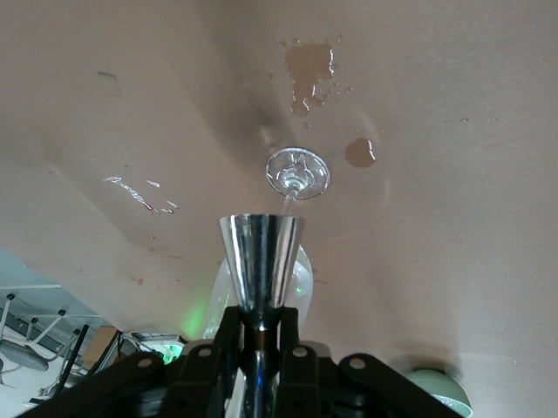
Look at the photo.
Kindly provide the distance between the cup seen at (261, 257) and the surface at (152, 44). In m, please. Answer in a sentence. The distance is about 0.252 meters.
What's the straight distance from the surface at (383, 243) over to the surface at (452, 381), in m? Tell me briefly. 0.384 meters
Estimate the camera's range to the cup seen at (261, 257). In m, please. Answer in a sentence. It's 0.139 meters away.
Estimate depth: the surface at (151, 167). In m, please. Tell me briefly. Roughly 0.408 meters from the viewpoint.
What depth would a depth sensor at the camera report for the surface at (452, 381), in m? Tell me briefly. Somewhere near 0.611 meters.
